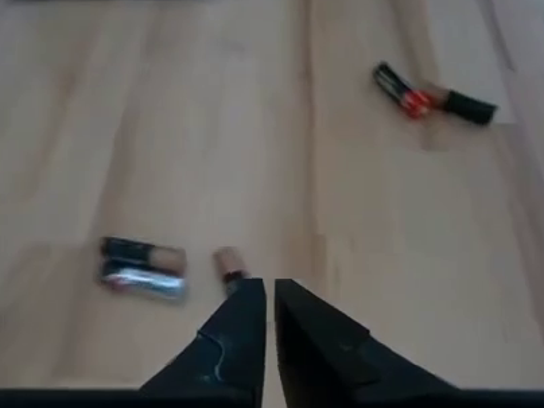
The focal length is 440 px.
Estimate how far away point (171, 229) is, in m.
0.269
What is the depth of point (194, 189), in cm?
28.3
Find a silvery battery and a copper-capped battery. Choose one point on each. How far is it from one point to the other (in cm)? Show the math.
Silvery battery: at (125, 278), depth ≈ 24.1 cm
Copper-capped battery: at (163, 259), depth ≈ 24.7 cm
Difference in the image plane ≈ 2.2 cm
Depth difference = 24.7 − 24.1 = 0.6 cm
Straight-line distance = √(difference in the image plane² + depth difference²) = √(2.2² + 0.6²) = 2.3 cm
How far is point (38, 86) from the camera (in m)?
0.350
